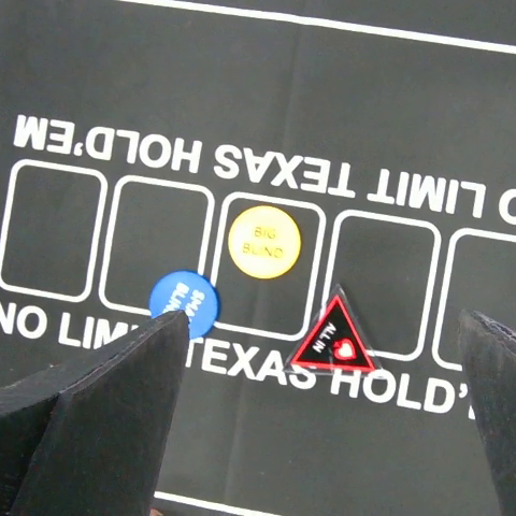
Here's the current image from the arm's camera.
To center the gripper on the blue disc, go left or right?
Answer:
Left for the blue disc.
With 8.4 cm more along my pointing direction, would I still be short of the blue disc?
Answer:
Yes
